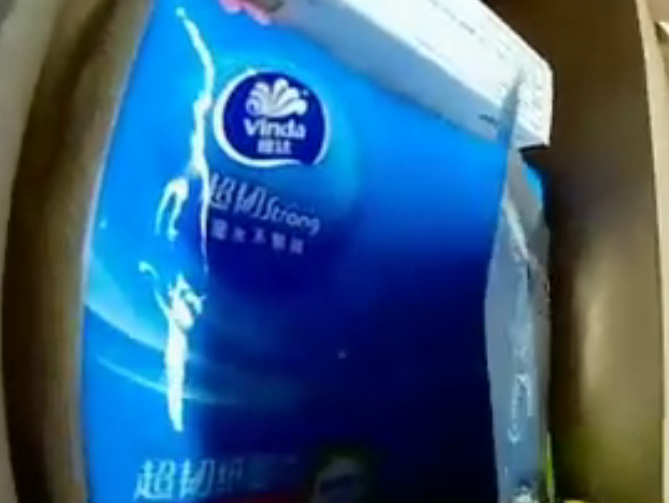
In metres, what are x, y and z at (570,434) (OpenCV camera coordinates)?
(0.071, 0.058, 0.145)

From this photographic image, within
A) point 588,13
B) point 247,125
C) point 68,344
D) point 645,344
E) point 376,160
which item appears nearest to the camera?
point 68,344

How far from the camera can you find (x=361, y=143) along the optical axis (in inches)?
4.11

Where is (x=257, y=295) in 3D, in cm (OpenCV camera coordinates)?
(-1.3, 0.7, 8.5)

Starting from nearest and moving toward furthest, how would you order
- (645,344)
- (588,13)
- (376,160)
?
(376,160), (645,344), (588,13)

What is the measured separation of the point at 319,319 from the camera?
9.3 cm

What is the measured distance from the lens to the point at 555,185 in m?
0.159

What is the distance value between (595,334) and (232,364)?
11.5 centimetres

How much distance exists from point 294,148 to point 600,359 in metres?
0.113

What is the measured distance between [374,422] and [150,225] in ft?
0.182

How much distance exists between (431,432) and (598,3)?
15.4 cm

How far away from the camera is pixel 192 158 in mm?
80

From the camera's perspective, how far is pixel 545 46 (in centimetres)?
16.7

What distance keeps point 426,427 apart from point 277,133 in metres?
0.067

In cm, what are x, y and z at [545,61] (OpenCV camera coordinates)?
(7.1, -6.9, 16.7)

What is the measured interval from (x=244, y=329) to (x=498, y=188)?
0.286 ft

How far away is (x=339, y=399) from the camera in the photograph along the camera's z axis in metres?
0.094

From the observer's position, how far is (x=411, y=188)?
0.113m

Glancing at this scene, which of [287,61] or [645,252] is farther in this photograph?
[645,252]

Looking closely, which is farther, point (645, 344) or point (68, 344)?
point (645, 344)

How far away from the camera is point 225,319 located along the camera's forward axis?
8.1 cm

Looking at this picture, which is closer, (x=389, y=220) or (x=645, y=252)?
(x=389, y=220)

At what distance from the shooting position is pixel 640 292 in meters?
0.138
